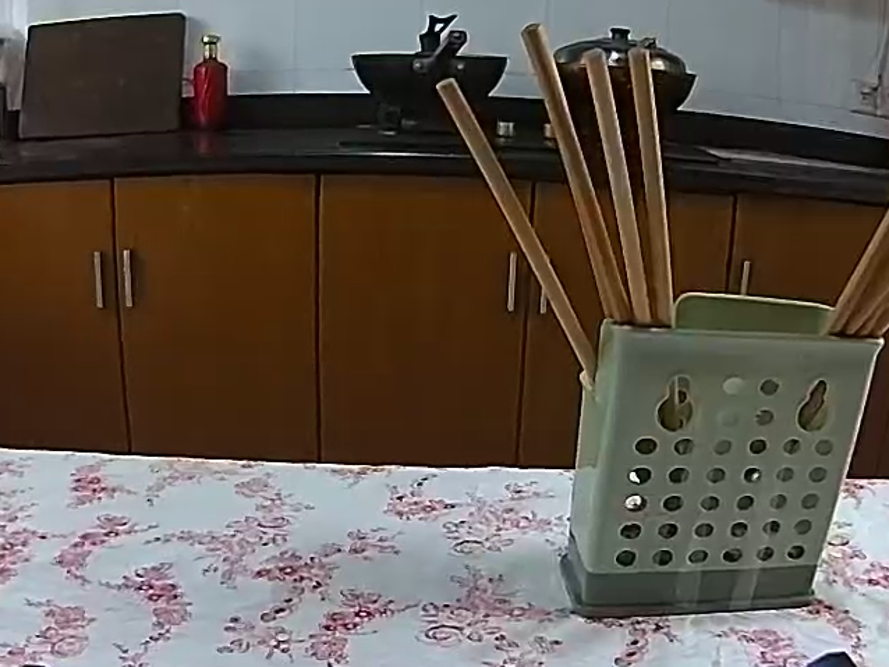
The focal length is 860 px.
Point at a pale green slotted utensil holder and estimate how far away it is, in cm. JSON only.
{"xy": [714, 425], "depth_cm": 35.5}
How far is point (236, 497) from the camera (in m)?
0.474
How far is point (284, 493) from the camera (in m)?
0.481
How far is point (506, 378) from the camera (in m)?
1.561
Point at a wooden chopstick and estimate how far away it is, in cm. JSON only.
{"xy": [559, 105], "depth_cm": 29.6}
